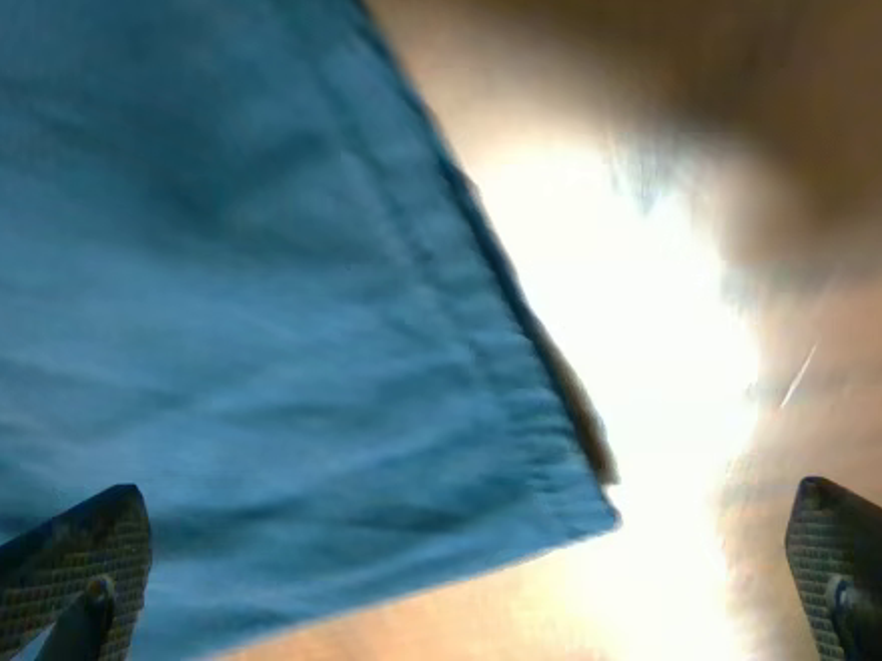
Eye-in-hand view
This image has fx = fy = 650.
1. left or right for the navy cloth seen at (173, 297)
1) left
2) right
1) left
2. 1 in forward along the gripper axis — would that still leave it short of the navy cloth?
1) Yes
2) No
1) Yes
